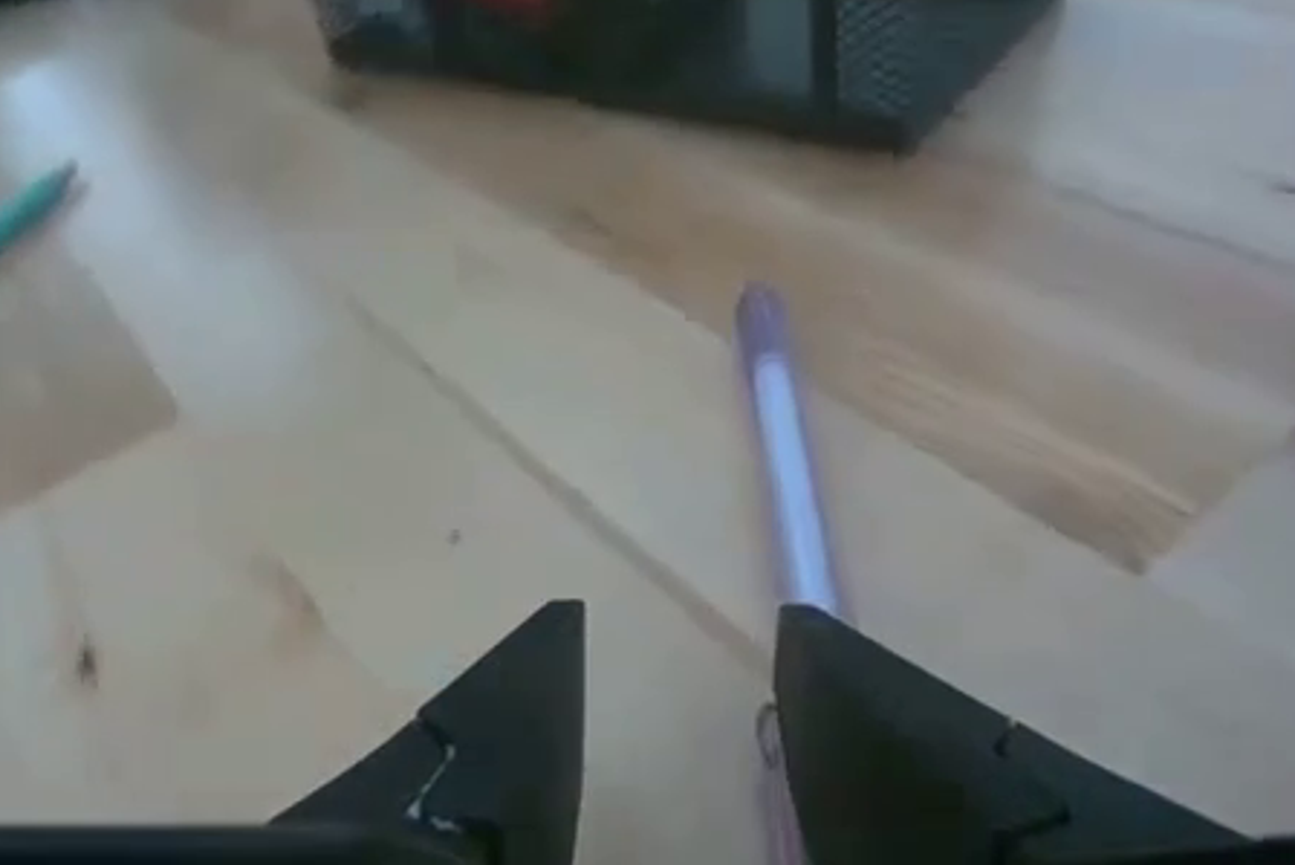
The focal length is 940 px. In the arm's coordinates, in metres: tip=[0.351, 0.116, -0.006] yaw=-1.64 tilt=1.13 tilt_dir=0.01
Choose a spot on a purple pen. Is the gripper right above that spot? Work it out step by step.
Purple pen: pixel (779, 458)
Spot straight below the gripper: (699, 709)
Gap right in the picture ~ 0.016 m
Gap up in the picture ~ 0.042 m
Picture right, in the arm's axes = (cos(yaw), sin(yaw)) = (cos(-1.64), sin(-1.64)) = (-0.069, -0.998)
Picture up, in the arm's axes = (-sin(yaw), cos(yaw)) = (0.998, -0.069)
Move = gap right * picture right + gap up * picture up = 0.016 * (-0.069, -0.998) + 0.042 * (0.998, -0.069) = (0.041, -0.019) m
Target = tip + move = (0.351, 0.116) + (0.041, -0.019) = (0.392, 0.097) m
Length of the move = sqrt(0.041**2 + (-0.019)**2) = 0.045 m
Lined up (within 0.02 m)? 0.045 >= 0.02, so no
